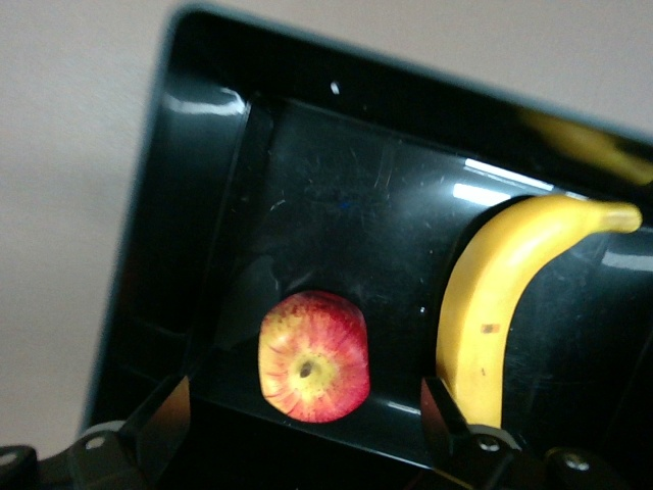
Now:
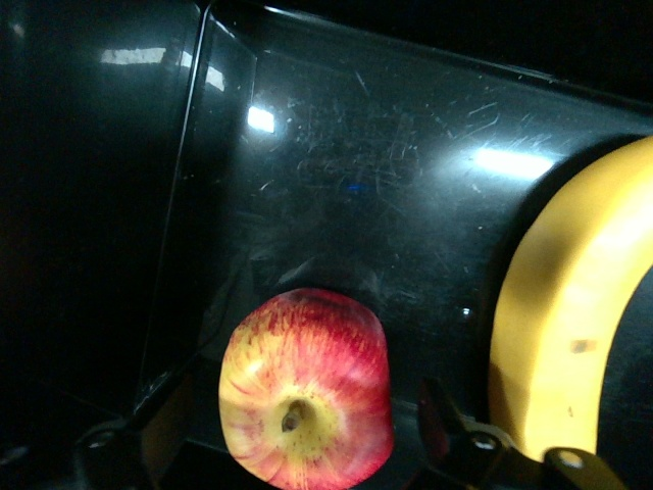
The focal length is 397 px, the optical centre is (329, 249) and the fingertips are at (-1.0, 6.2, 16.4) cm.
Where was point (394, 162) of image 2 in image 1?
[374, 206]
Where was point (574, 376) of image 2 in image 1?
[485, 348]
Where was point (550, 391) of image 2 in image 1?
[470, 358]
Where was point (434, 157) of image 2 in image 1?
[400, 204]
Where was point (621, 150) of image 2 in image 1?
[516, 206]
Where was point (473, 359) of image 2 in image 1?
[426, 343]
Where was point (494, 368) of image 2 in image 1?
[439, 348]
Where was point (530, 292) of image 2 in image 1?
[459, 295]
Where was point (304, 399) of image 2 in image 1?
[314, 358]
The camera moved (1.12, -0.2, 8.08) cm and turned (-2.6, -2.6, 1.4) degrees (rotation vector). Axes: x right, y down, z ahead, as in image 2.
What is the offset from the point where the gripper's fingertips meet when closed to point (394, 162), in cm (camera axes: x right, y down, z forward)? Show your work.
Match in image 1: (374, 206)
Lens distortion: small
Without the rotation = (374, 206) rotated by (2.6, 2.6, -1.4) degrees = (391, 186)
Shift in y = 186 − 162 = 24 px
Pixels from centre = 186 − 249 = -63 px
Depth = (focal length × move down − pixels from centre × move ahead) / shift = (397 × (-0.2) − (-63) × 8.08) / 24 = (-79.4 − (-509.04)) / 24 = 429.64 / 24 = 17.9 cm
Right of the camera = (x − centre x) × depth / focal length = (394 − 329) × 17.9 / 397 = 2.9 cm
Down from the camera = (y − centre y) × depth / focal length = (162 − 249) × 17.9 / 397 = -3.9 cm
From the fingertips = (right, down, depth) − fingertips = (2.9, -3.9, 17.9) − (-1.0, 6.2, 16.4) = (3.9, -10.1, 1.5) cm
Would closing now pinch that exact spot? no
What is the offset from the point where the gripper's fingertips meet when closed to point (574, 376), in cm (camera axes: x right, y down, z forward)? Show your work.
Match in image 1: (485, 348)
Lens distortion: small
Without the rotation = (485, 348) rotated by (2.6, 2.6, -1.4) degrees = (507, 327)
Shift in x = 507 − 574 = -67 px
Pixels from centre = 507 − 329 = 178 px
Depth = (focal length × move right − pixels from centre × move ahead) / shift = (397 × 1.12 − 178 × 8.08) / (-67) = (444.64 − 1438.24) / (-67) = -993.6 / (-67) = 14.8 cm
Right of the camera = (x − centre x) × depth / focal length = (574 − 329) × 14.8 / 397 = 9.1 cm
Down from the camera = (y − centre y) × depth / focal length = (376 − 249) × 14.8 / 397 = 4.7 cm
From the fingertips = (right, down, depth) − fingertips = (9.1, 4.7, 14.8) − (-1.0, 6.2, 16.4) = (10.1, -1.5, -1.6) cm
Would closing now pinch that exact spot? no
